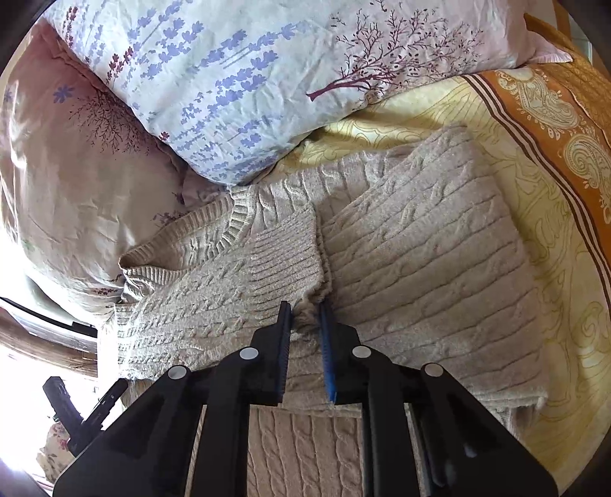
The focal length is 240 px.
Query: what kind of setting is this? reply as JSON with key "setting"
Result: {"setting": "bed"}
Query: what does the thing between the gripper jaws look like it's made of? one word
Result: Knit
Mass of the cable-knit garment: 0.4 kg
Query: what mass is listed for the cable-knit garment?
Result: 0.4 kg
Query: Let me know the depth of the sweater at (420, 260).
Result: Its depth is about 10.6 cm.
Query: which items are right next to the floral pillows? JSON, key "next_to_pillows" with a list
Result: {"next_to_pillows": ["beige cable-knit sweater", "yellow patterned bedspread"]}
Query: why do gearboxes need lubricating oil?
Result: Oil reduces friction and wear between the gear teeth and helps carry away heat.
